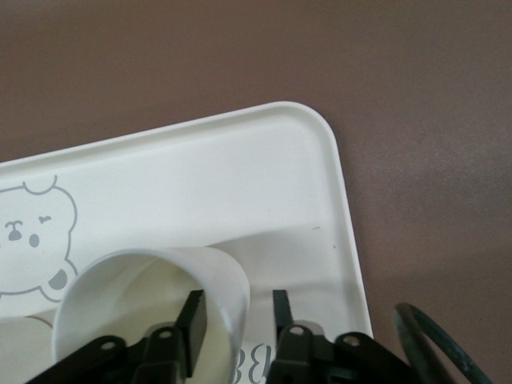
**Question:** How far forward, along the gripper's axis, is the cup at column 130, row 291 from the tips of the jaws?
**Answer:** 1.4 cm

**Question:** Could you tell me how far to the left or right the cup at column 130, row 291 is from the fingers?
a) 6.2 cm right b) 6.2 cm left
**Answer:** b)

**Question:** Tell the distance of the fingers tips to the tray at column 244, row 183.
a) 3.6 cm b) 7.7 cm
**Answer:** b)

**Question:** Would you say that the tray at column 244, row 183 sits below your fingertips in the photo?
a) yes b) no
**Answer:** b)

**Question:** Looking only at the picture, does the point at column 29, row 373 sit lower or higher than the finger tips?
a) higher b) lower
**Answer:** b)

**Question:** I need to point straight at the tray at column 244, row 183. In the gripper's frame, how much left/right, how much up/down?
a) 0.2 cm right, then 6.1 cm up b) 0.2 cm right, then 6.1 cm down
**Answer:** a)

